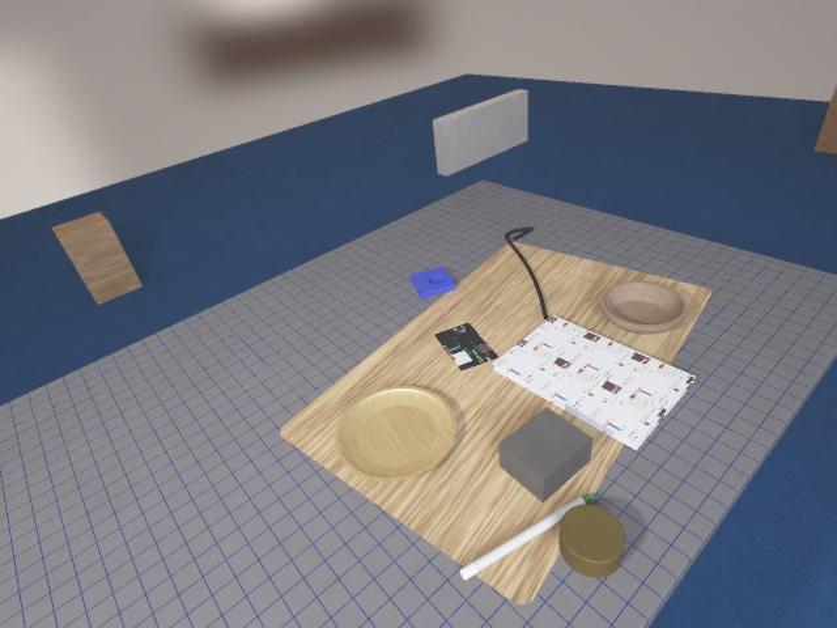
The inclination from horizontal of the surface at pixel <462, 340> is 0 deg.
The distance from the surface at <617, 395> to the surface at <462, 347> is 0.202 meters.
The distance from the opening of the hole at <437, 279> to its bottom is 0.008 meters.
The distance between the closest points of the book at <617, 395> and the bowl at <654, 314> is 0.022 meters.
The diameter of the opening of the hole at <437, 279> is 0.029 meters.
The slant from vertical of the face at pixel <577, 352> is 90 deg.
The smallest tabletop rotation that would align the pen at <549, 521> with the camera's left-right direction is 28 deg.
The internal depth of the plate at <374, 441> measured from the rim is 0.008 meters.
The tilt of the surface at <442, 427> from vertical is 69 deg.
